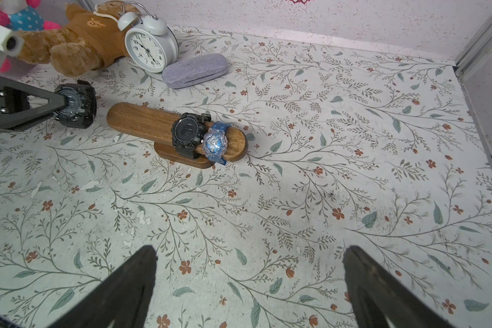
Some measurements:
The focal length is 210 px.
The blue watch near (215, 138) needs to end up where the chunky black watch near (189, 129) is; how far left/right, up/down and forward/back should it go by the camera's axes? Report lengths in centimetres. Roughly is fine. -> left: 4 centimetres; up: 1 centimetre; forward: 1 centimetre
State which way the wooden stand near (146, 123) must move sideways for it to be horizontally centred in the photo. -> right
